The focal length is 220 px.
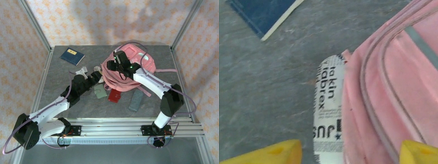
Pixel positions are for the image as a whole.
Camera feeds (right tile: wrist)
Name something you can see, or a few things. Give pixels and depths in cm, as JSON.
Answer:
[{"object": "white lettered roll", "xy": [329, 115], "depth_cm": 29.9}]

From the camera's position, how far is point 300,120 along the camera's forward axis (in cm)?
35.6

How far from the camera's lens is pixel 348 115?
236 millimetres

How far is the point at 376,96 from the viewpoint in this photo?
235 millimetres

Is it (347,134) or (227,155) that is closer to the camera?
(347,134)

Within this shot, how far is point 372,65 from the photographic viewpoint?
0.252 metres

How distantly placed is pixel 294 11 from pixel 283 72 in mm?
135

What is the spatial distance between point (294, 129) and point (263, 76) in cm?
12.7

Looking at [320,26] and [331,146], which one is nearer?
[331,146]

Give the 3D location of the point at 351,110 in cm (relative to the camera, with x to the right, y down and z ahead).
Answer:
(2.6, 3.1, 23.8)

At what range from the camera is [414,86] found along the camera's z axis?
0.207m

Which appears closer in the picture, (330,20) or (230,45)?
(330,20)

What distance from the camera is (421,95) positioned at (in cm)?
20.2

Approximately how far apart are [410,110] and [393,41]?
0.079m

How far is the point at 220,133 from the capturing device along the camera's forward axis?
416mm

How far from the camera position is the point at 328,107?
0.992 feet

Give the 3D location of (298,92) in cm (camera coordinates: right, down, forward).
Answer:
(-5.0, 1.6, 37.6)
